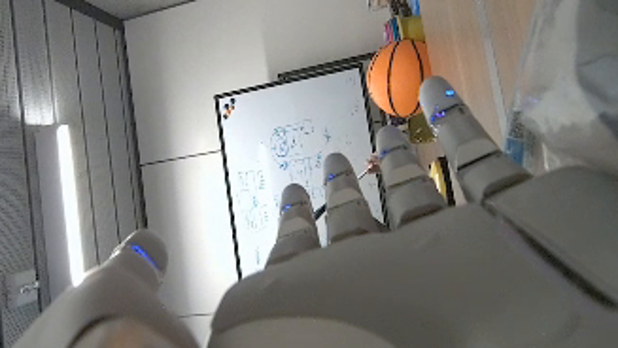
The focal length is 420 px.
> What's the depth to the point at x=395, y=12?
3.1 ft
> Along the viewing direction, how far away is the point at x=68, y=65?
6.7 ft
> Can you tell how far the point at x=191, y=0 is from the camera?
8.2 ft
